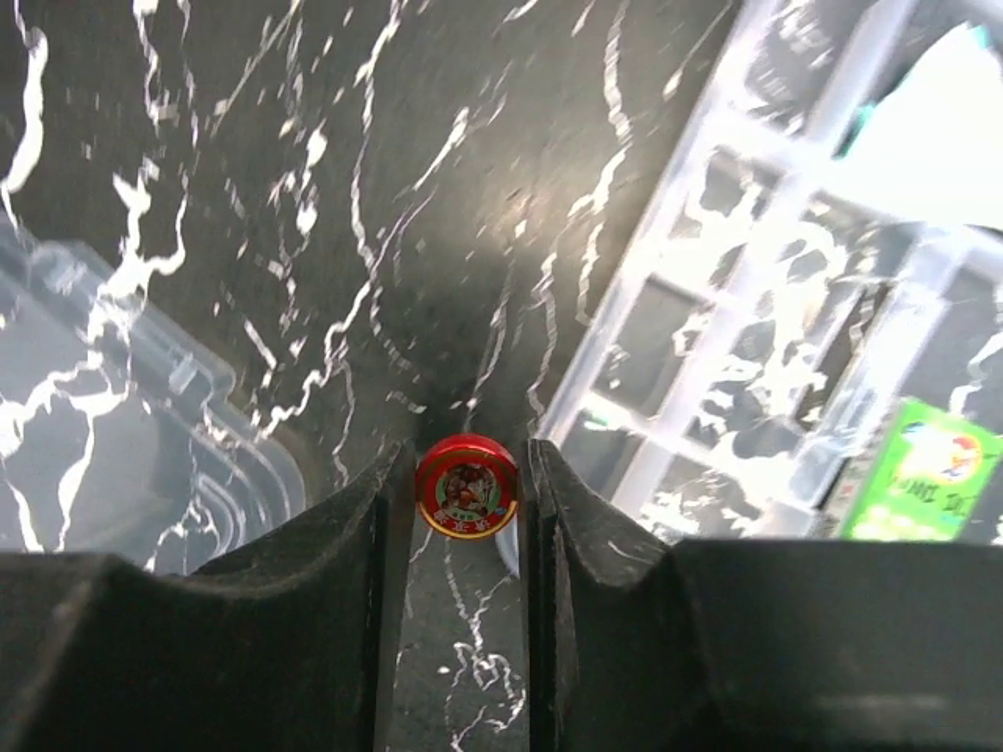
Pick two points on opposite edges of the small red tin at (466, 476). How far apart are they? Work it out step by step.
Physical span ≈ 2.5 cm
Edges: (466, 434), (466, 538)
Span in pixels = 538 - 434 = 104 px
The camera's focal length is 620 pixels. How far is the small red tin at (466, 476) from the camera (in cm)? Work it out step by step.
Depth = focal length · physical span / span in pixels = 620 · 2.5 / 104 = 14.9 cm
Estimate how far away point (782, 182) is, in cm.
19.1
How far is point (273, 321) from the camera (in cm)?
20.4
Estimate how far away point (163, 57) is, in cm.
19.0
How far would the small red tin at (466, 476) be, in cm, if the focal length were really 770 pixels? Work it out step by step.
Depth = focal length · physical span / span in pixels = 770 · 2.5 / 104 = 18.5 cm
